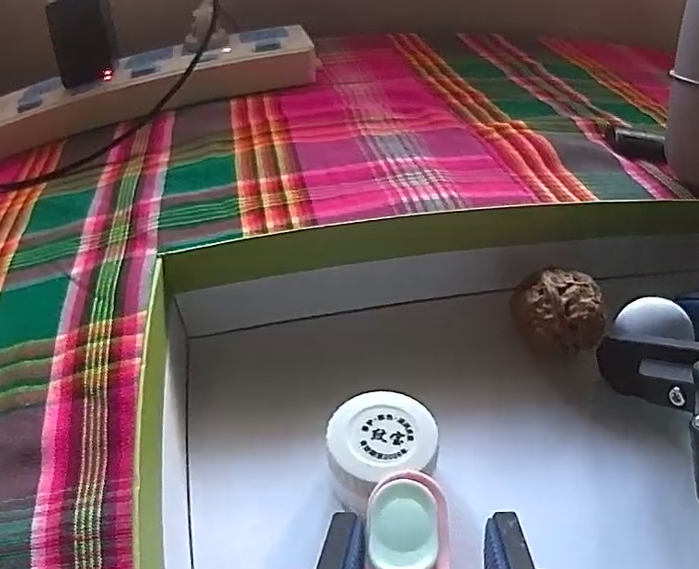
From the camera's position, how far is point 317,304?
18.0cm

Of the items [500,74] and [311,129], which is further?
[500,74]

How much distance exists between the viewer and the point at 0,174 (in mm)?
312

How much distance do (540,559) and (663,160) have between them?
0.249m

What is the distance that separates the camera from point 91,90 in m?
0.332

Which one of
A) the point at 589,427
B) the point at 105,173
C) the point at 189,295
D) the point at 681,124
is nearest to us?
the point at 589,427

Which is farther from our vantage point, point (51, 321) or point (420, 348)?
point (51, 321)

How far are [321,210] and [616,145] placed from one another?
17.5 cm

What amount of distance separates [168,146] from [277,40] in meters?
0.114

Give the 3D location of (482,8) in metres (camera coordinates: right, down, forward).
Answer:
(0.114, -0.265, 0.482)

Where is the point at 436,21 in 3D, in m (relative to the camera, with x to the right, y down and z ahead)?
(0.072, -0.248, 0.486)

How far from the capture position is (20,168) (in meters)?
0.314

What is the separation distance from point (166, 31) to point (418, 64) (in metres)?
0.231

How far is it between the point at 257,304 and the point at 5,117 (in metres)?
0.282

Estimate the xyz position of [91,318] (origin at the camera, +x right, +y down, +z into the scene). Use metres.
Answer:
(-0.096, 0.009, 0.196)

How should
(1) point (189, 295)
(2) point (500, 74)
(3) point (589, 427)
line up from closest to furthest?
(3) point (589, 427), (1) point (189, 295), (2) point (500, 74)

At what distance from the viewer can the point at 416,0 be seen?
0.473 m

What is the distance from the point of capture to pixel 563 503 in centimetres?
13.1

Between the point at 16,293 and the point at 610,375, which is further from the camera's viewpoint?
the point at 16,293

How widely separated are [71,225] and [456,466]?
0.210 meters

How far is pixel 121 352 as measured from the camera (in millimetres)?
182

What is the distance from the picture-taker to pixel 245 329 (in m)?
0.182

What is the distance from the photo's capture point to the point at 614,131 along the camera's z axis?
297mm
